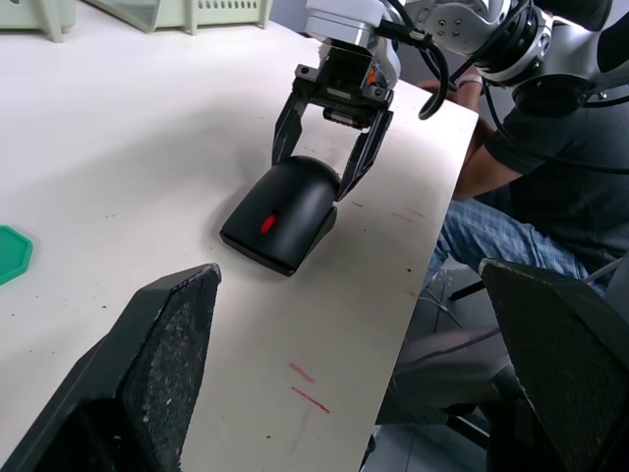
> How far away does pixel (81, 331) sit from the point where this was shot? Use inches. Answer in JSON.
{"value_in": 7.2}
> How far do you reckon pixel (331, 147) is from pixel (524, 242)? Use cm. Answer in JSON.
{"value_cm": 67.8}
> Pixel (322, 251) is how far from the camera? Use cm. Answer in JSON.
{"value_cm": 28.1}
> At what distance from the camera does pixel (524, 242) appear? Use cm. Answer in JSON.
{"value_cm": 89.4}
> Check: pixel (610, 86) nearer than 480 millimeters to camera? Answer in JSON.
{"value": true}
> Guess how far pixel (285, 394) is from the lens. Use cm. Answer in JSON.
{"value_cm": 18.9}
